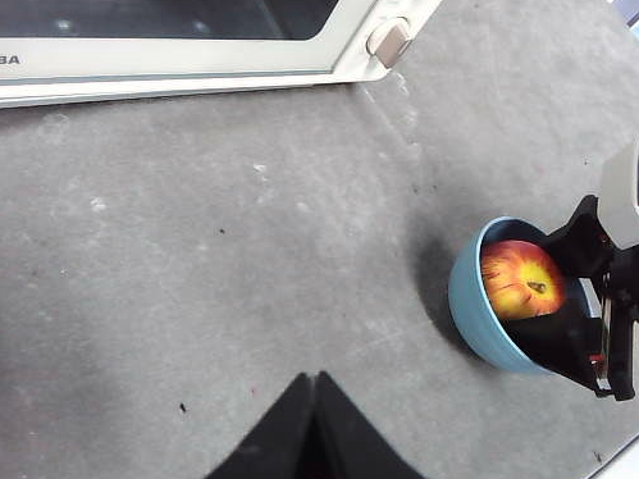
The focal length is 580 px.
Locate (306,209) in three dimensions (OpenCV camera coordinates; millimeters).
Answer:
(-10, -23, 444)

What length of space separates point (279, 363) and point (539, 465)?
0.679 ft

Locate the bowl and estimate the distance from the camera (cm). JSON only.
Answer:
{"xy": [468, 300], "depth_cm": 39.4}

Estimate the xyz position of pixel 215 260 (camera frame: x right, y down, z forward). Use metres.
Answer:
(-0.069, 0.014, 0.384)

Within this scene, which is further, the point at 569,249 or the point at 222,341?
the point at 569,249

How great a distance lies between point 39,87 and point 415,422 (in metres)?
0.319

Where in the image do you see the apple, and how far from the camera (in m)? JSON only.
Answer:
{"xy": [523, 281], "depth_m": 0.406}

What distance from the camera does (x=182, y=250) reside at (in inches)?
14.86

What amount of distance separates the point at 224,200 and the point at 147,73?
9.8 cm

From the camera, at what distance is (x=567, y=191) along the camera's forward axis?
24.72 inches

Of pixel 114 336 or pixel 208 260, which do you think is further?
pixel 208 260

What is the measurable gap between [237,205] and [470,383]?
0.702ft

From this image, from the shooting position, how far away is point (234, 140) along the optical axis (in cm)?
44.8

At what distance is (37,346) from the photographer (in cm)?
30.7

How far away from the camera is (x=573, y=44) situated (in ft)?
2.734

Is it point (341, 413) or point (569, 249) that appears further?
point (569, 249)

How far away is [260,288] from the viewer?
0.388 m

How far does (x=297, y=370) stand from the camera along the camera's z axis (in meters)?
0.369

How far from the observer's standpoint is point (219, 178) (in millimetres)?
422
